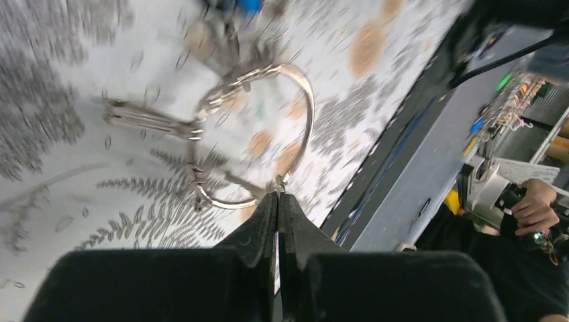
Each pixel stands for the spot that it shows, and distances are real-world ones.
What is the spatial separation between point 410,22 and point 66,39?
254 mm

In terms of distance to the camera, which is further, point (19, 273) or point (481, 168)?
point (481, 168)

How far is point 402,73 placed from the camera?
286 millimetres

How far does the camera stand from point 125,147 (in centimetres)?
13.5

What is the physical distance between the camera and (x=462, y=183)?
786 millimetres

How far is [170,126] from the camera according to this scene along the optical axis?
145mm

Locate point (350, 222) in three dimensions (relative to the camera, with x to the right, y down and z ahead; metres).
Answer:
(0.083, 0.075, 0.371)

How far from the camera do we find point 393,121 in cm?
32.2

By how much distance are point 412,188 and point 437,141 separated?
8.9 cm

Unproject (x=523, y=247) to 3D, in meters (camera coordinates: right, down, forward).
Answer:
(0.706, 0.247, 0.846)

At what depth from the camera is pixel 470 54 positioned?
1.178 ft

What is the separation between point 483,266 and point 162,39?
1.117 metres

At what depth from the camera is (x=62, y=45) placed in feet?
0.336

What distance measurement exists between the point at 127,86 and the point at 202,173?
2.61 inches

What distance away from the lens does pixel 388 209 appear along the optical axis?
46.2 cm

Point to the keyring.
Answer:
[310, 114]

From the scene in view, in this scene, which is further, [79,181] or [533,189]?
[533,189]

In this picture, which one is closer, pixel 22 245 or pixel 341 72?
pixel 22 245
